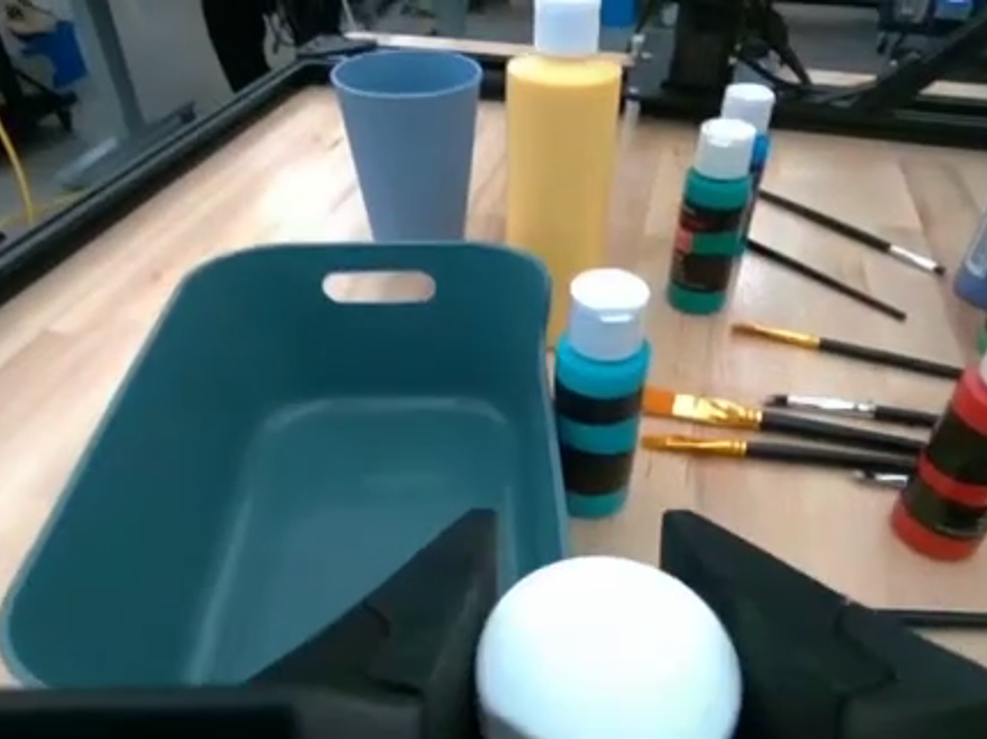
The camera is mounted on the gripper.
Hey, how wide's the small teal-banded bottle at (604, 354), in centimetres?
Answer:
3.0
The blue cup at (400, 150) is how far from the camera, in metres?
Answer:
0.393
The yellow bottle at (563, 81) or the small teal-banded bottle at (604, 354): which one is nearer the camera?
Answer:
small teal-banded bottle
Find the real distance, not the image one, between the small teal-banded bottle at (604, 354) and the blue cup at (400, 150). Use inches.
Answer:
8.1
